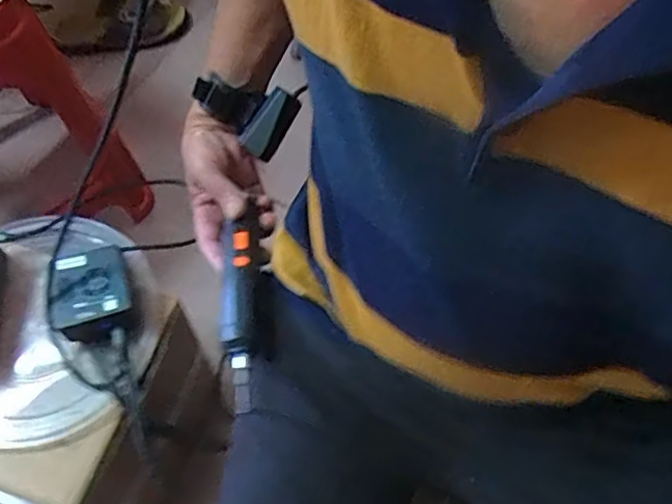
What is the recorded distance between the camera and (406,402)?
481 mm

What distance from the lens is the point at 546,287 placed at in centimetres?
31.0

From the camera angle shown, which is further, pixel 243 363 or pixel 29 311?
pixel 29 311

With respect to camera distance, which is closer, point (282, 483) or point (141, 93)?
point (282, 483)

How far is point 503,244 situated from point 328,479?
0.28 meters

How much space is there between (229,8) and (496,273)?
1.203 feet

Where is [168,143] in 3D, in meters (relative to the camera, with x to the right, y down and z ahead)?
(-0.315, -0.204, 1.117)

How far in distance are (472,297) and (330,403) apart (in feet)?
0.66

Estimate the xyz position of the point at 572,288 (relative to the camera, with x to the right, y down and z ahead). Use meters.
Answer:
(0.121, 0.019, 0.303)

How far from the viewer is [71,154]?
1032mm

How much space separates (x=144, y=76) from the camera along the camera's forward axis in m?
1.07

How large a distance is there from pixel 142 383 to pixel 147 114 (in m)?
0.63

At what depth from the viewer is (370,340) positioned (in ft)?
1.35

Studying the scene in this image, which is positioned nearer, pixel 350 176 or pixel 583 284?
pixel 583 284

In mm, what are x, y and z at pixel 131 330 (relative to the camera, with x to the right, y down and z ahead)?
(-205, 78, 593)

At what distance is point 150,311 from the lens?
612 mm

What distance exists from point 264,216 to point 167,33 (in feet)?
2.27

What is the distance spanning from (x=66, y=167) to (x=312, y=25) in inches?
34.14

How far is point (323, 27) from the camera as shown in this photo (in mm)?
288

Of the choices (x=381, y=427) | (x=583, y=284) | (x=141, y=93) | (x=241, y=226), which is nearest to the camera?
(x=583, y=284)

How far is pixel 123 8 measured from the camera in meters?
1.10

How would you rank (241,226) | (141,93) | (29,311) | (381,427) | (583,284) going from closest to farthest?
1. (583,284)
2. (381,427)
3. (241,226)
4. (29,311)
5. (141,93)

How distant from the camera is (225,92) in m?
0.56
